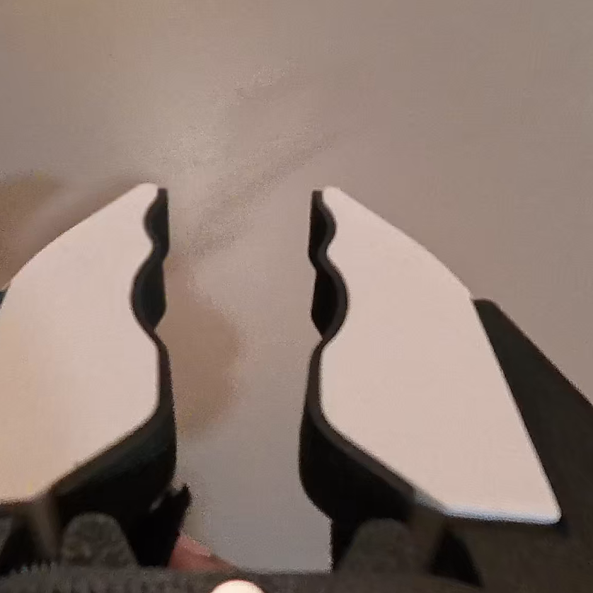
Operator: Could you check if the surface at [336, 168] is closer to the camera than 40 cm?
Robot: yep
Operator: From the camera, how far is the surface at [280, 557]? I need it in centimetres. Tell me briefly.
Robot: The surface at [280, 557] is at a depth of 17.2 cm.
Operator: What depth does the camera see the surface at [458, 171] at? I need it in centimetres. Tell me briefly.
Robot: From the lens, the surface at [458, 171] is about 25.1 cm away.
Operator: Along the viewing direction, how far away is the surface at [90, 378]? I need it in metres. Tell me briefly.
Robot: Measured from the camera, the surface at [90, 378] is 0.078 m away.
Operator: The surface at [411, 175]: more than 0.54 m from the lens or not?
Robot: nope
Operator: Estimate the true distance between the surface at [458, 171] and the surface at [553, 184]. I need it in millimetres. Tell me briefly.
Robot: Measured point to point, the surface at [458, 171] and the surface at [553, 184] are 39 mm apart.
